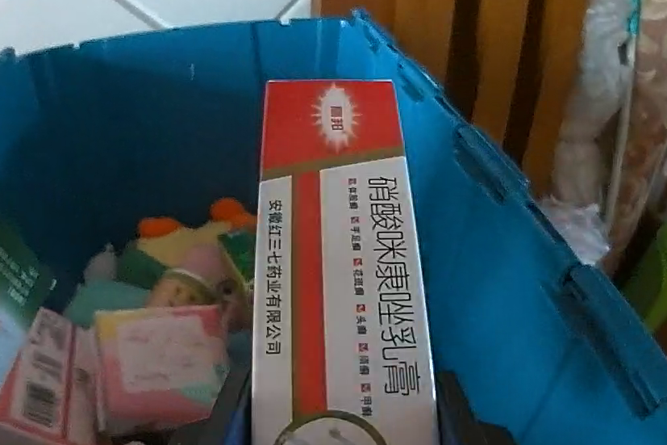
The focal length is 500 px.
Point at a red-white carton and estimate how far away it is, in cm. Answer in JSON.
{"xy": [342, 322], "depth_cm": 11.0}
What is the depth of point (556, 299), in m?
0.17
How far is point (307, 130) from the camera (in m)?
0.14
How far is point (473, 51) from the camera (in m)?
0.76
